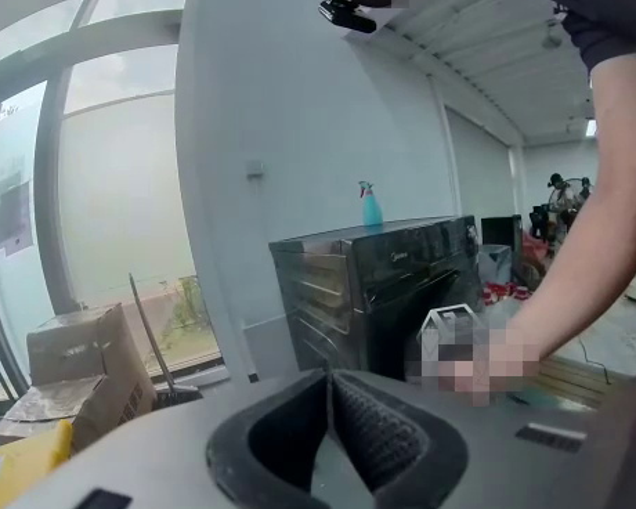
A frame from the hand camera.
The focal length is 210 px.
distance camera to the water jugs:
not found
blue spray bottle pixel:
<369, 205>
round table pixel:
not in the image
